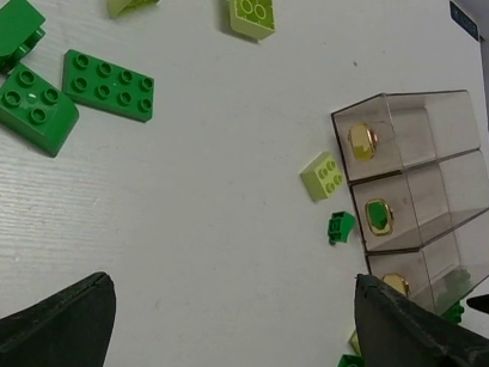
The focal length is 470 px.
Turn the picture upside down. Is the dark green lego at 12,32 now to the right or left of the small green brick at 95,83?
Answer: Right.
Were the small green brick at 95,83 and the dark green lego at 12,32 swapped, would the camera then see the small green brick at 95,83 to the right or left of the dark green lego at 12,32?
Answer: Left.
